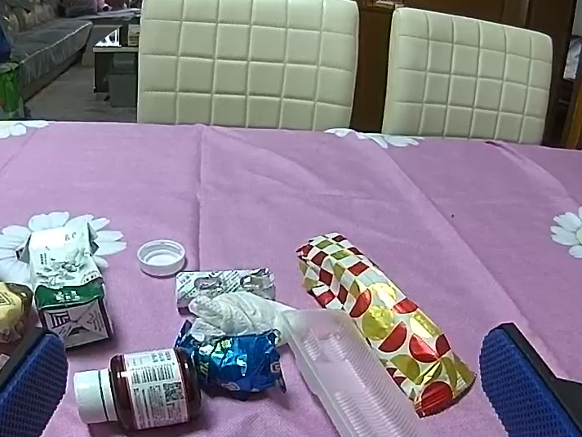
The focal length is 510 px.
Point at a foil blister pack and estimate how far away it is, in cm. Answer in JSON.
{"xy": [224, 284], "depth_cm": 37.0}
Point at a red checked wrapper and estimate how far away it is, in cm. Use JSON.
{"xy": [379, 316], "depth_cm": 34.1}
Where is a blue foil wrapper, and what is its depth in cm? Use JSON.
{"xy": [233, 361], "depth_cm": 28.8}
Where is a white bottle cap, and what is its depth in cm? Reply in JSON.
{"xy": [159, 256], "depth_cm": 43.1}
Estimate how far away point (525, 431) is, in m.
0.08
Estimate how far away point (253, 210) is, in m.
0.53
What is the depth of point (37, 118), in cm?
301.2
